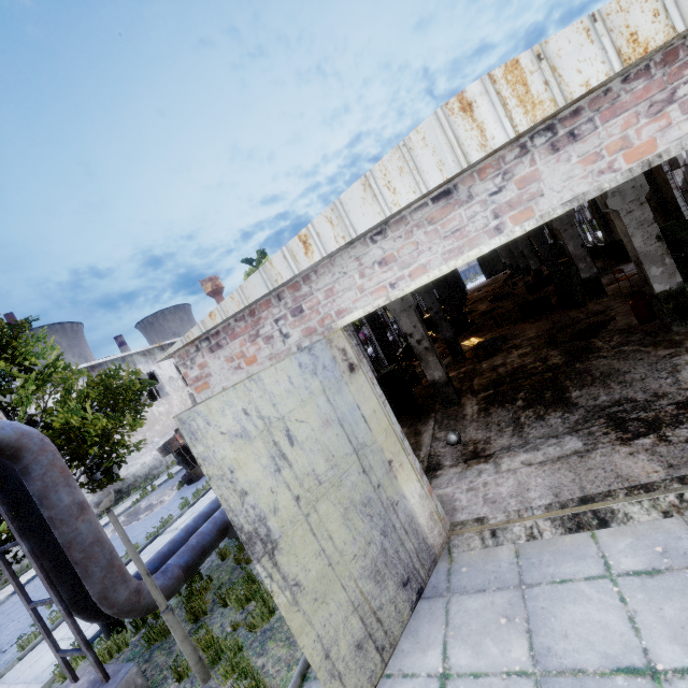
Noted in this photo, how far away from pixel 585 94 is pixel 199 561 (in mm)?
10028

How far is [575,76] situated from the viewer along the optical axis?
12.0 ft

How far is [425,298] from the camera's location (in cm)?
1612

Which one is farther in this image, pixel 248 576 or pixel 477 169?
pixel 248 576

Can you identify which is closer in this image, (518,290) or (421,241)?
(421,241)

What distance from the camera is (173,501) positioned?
1723 centimetres

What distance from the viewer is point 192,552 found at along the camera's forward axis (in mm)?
7379

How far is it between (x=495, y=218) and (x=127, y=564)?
50.2 feet

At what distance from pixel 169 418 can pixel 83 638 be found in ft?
86.7

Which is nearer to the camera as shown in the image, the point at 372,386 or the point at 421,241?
the point at 421,241

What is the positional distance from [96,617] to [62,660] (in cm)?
65

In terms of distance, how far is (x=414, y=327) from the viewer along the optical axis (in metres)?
10.6

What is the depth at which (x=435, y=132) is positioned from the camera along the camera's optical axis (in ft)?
13.8

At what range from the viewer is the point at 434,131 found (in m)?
4.20

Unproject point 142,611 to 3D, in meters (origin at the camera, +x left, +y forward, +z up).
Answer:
(3.66, 6.24, -4.84)

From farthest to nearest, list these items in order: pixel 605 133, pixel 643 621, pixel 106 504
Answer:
pixel 106 504, pixel 605 133, pixel 643 621

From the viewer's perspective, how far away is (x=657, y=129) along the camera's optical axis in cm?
371

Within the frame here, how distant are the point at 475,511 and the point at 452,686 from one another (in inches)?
102

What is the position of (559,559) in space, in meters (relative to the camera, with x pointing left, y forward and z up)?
(-2.80, 4.47, -2.80)

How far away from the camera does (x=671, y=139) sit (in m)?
3.69

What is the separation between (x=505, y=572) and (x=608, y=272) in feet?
59.8

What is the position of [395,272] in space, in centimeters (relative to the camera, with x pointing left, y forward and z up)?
(-74, 499, 104)

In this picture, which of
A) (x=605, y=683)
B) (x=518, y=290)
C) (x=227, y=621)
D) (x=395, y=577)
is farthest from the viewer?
(x=518, y=290)
